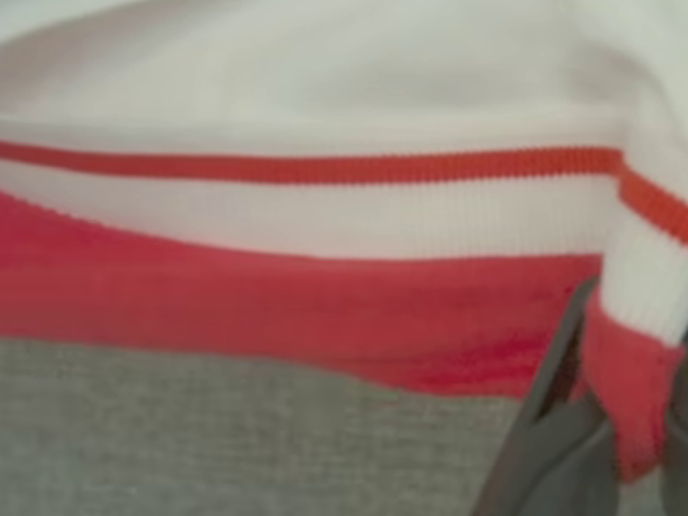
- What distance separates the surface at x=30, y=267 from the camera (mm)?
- ~155 millimetres.
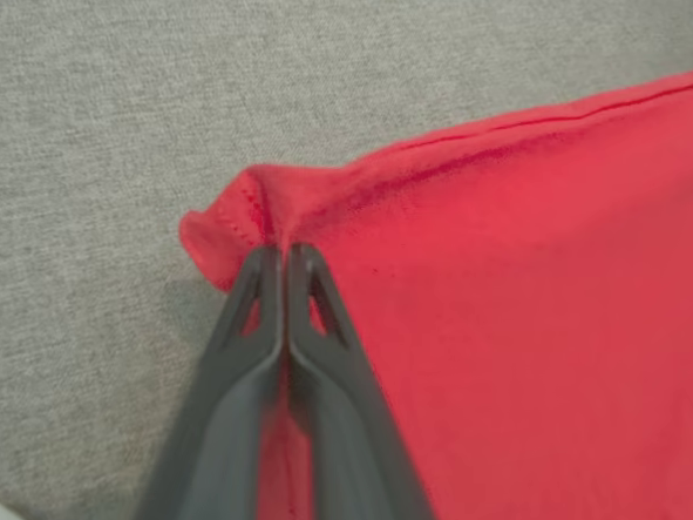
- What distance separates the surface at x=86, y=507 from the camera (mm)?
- ~109 millimetres.
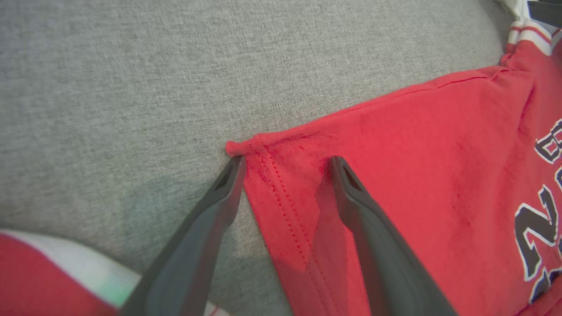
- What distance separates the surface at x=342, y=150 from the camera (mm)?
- ~108 millimetres.
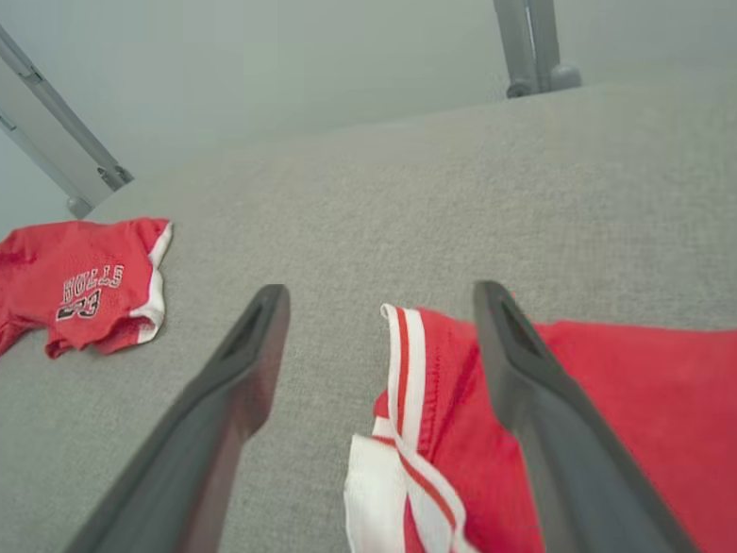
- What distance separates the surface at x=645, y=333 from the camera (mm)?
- ~200 millimetres.
